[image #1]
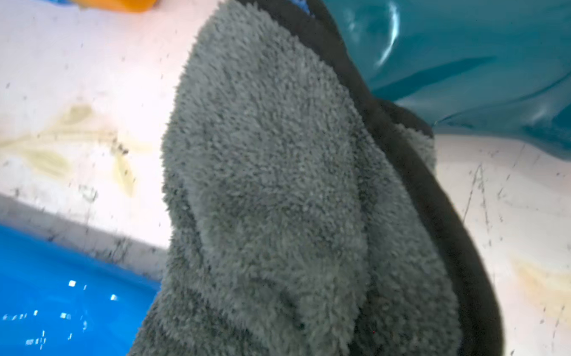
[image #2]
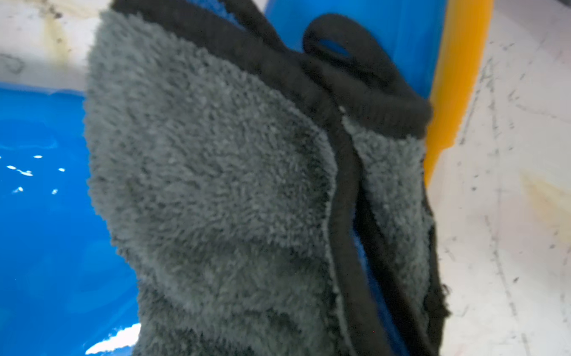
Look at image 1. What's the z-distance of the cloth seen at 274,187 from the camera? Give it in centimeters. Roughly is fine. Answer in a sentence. Relative to the camera, the cloth seen at 274,187 sits at a depth of 8 centimeters.
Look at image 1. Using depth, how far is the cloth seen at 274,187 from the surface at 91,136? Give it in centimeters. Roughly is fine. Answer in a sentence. The distance of the cloth seen at 274,187 from the surface at 91,136 is about 16 centimeters.
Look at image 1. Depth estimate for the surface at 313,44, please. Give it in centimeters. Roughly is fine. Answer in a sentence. Relative to the camera, the surface at 313,44 sits at a depth of 8 centimeters.
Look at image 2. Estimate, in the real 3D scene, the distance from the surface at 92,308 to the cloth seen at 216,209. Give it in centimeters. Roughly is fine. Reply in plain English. Straight-line distance, the surface at 92,308 to the cloth seen at 216,209: 12 centimeters.
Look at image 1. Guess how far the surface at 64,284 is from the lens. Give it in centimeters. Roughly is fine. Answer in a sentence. Looking through the camera, the surface at 64,284 is about 18 centimeters away.
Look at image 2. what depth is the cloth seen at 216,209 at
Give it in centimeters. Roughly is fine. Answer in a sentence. Looking through the camera, the cloth seen at 216,209 is about 8 centimeters away.
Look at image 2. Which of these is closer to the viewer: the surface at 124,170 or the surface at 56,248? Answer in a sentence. Of the surface at 124,170 and the surface at 56,248, the shallower in depth is the surface at 124,170.
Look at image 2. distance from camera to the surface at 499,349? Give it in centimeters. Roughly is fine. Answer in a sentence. Seen from the camera, the surface at 499,349 lies at a depth of 16 centimeters.
